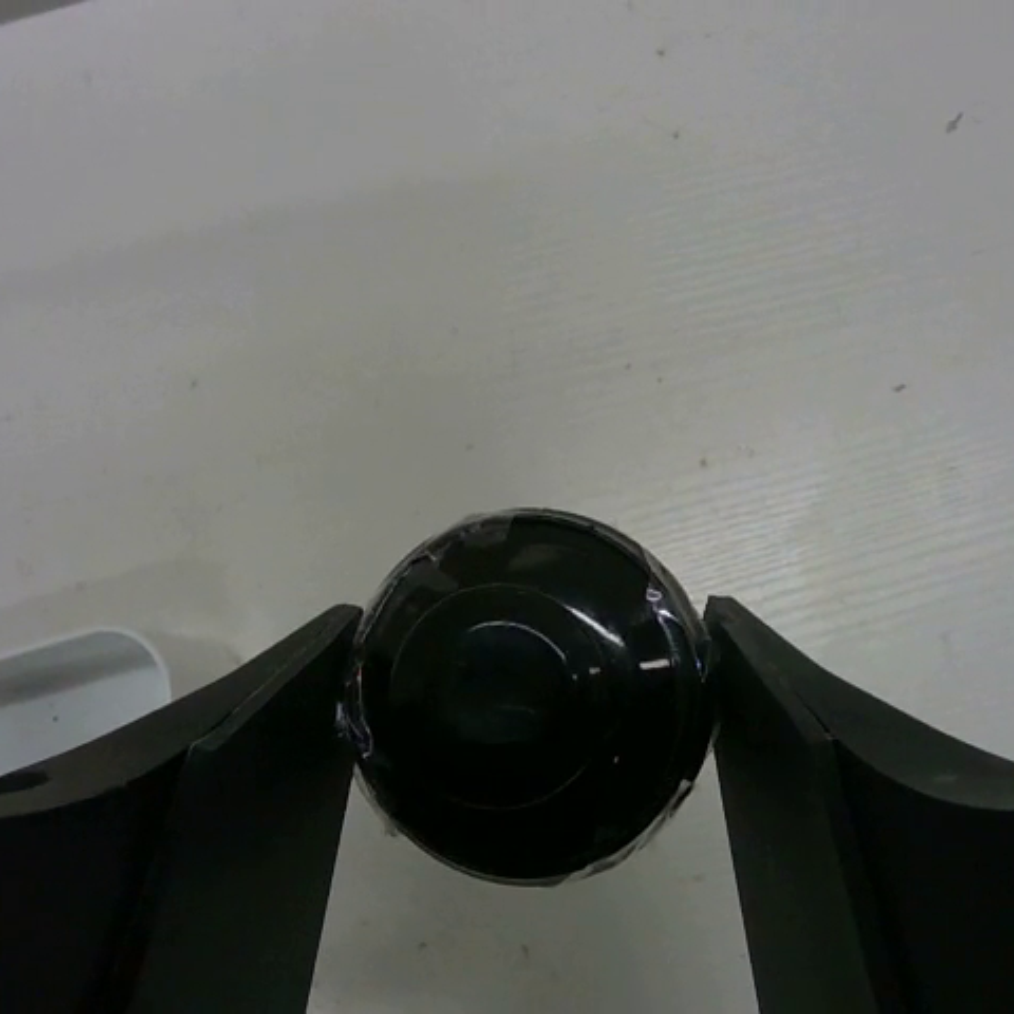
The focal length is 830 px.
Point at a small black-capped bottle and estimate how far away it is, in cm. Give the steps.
Position in the image: (529, 708)
Opposite edges: (418, 844), (640, 548)
Apparent size = √((640 - 418)² + (844 - 548)²) = 370 px
True size ≈ 5.3 cm
Distance = focal length · true size / apparent size = 830 · 5.3 / 370 = 11.9 cm
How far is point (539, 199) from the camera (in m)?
0.267
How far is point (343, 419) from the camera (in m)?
0.257
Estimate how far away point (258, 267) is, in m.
0.272
